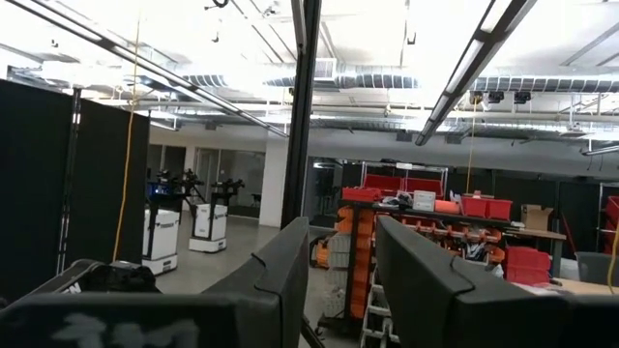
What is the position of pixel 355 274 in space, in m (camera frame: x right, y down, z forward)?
(0.374, 0.823, 2.605)

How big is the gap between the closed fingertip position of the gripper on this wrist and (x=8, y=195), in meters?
2.107

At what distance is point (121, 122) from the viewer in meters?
2.005

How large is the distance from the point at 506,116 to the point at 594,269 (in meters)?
2.587

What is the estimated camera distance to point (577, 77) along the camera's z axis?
343.7 centimetres

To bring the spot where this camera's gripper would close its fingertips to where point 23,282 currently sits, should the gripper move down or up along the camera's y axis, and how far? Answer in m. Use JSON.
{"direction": "down", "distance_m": 0.546}

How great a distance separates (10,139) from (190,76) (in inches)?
103.99

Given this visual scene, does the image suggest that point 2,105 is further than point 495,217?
No

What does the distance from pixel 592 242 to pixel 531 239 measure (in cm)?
71.7

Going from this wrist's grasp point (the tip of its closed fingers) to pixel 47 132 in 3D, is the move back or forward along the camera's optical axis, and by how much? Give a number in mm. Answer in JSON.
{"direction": "forward", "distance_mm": 1567}

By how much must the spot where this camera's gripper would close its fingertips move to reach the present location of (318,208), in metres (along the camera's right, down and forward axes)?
(0.117, 0.500, 4.839)

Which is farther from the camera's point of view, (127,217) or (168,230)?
(168,230)

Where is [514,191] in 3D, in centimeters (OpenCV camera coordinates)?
(261.3, 21.0, 397.9)

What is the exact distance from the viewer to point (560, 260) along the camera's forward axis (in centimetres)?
349.7

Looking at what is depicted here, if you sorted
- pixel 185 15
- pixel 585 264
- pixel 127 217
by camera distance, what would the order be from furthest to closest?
pixel 185 15 → pixel 585 264 → pixel 127 217

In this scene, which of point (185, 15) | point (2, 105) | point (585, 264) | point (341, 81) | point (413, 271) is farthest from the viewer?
point (341, 81)

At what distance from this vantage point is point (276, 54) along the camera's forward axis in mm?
3773

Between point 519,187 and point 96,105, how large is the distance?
4.541 meters

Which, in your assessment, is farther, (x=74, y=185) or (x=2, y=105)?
(x=74, y=185)

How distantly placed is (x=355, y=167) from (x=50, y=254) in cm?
354.7

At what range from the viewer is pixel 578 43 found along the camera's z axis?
323.0 centimetres

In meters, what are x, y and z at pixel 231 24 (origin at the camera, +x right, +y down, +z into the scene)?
(-0.846, -1.617, 3.327)

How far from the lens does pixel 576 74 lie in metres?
3.451

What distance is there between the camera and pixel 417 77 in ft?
11.925

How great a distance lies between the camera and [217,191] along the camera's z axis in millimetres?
4779

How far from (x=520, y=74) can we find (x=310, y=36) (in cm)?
377.7

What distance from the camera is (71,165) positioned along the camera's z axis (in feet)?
5.819
